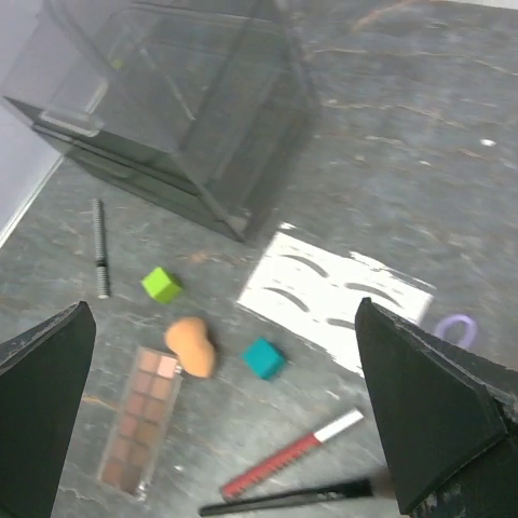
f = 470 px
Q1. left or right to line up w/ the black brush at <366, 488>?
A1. My answer: right.

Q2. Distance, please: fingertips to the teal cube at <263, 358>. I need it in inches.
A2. Estimated at 10.0 in.

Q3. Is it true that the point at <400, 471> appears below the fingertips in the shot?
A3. Yes.

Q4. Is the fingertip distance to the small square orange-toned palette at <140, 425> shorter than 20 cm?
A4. no

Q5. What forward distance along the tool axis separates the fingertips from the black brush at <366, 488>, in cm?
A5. Something like 0.5 cm.

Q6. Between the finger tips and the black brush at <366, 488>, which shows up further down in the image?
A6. In the image, the black brush at <366, 488> appears further down.

